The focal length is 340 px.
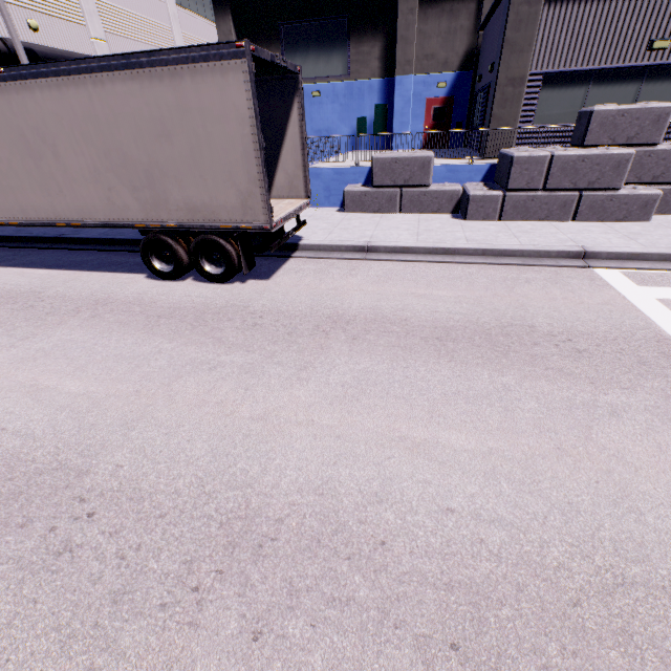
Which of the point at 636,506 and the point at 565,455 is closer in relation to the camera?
the point at 636,506

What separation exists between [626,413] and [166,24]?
3399 cm

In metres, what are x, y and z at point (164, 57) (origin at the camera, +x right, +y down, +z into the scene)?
(-2.78, -4.51, 5.44)

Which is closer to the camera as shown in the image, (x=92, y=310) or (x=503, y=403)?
(x=503, y=403)

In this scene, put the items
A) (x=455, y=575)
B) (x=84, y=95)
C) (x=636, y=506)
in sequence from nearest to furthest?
(x=455, y=575)
(x=636, y=506)
(x=84, y=95)

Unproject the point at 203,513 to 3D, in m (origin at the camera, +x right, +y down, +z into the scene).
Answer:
(-1.16, 1.57, 2.97)

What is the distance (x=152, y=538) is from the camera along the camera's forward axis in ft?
9.18

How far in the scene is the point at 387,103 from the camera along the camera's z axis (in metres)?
19.2

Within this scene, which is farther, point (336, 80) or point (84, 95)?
point (336, 80)

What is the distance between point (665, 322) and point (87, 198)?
11011mm

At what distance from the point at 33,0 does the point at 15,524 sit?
24451 mm

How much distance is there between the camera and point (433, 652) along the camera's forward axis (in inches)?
83.5

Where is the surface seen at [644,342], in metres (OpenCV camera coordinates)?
(4.54, 0.10, 4.93)

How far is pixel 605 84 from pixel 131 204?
14714 mm

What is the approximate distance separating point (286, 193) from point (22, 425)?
7.19 meters

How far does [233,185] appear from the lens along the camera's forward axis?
6270mm

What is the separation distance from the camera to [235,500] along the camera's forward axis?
3.06m

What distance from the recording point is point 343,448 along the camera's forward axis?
3.51 meters

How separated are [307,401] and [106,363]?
324 cm

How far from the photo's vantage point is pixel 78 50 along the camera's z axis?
59.0 ft

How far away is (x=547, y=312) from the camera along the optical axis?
580cm

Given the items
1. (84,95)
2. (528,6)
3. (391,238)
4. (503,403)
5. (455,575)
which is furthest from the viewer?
(528,6)

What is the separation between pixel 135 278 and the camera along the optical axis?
8.05 meters
